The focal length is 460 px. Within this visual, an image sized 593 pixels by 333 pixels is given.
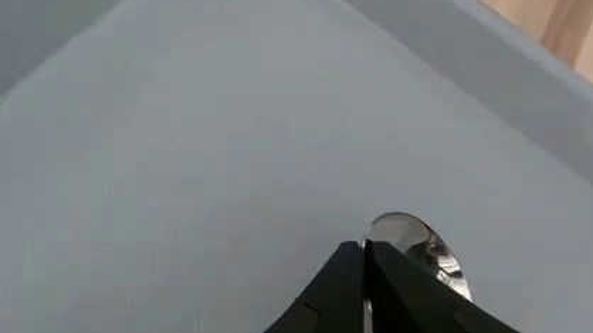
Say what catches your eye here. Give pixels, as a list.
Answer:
- silver bowl [414, 241]

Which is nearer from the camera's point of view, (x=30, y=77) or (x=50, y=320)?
(x=50, y=320)

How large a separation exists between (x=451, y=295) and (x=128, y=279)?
87 millimetres

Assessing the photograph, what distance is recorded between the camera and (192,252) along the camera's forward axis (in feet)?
0.428

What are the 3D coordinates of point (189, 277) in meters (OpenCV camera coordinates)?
(-0.029, 0.031, 0.128)

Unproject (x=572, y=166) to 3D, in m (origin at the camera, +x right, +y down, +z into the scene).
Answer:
(0.109, 0.000, 0.174)

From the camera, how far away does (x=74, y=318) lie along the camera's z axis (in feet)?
0.385

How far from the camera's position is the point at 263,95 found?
15.5cm

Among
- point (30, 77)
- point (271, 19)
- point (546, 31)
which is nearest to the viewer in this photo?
point (30, 77)

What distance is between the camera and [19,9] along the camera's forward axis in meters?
0.131

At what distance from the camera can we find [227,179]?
141mm

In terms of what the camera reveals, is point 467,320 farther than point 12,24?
No

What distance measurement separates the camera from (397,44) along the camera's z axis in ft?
0.582

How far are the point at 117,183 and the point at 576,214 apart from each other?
0.530ft

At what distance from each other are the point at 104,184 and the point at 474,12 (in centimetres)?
14.1

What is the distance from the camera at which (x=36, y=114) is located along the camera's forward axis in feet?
0.440

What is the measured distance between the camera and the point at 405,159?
159 millimetres

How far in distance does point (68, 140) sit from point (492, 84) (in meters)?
0.148
